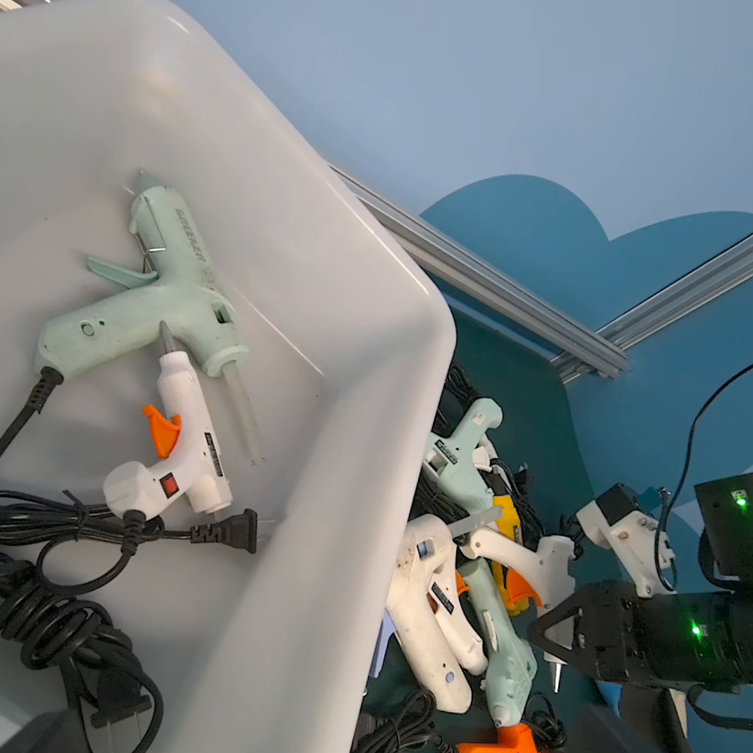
Which way should I jog the tool to line it up with the white glue gun at x=145, y=488, left or right?
Left for the white glue gun at x=145, y=488.
Tell me whether the jaws would still fall short of the white glue gun at x=145, y=488 once pushed 3 inches along their axis.
yes
Is the mint glue gun at x=174, y=293 rightward of where the gripper currently is?
no
How far ahead of the fingertips, in the direction they point, is the mint glue gun at x=174, y=293? Roughly is fine.
Around 11 inches forward.
